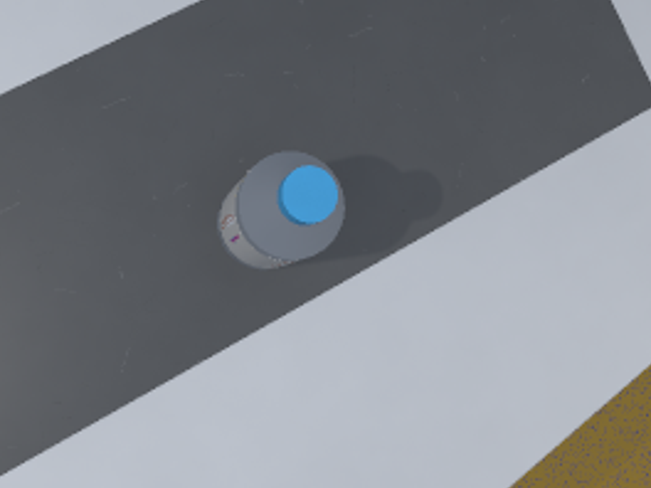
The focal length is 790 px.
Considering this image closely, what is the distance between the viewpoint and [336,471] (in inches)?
21.66

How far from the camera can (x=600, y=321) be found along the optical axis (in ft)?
2.016

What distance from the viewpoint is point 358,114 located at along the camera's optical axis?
1.893 feet

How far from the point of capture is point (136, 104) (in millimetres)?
536

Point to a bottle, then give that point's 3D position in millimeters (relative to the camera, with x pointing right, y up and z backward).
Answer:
(282, 210), at (-24, 17, -424)

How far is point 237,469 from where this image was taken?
532mm
